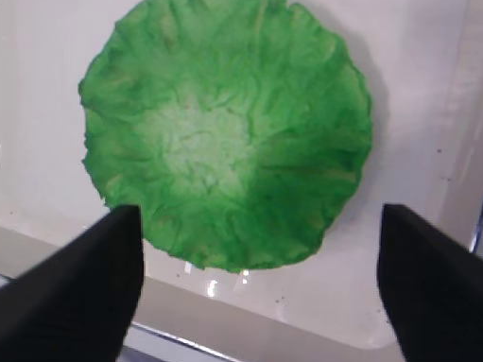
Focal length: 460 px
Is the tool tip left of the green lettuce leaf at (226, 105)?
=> No
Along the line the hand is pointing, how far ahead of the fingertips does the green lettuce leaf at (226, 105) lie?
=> 73 millimeters
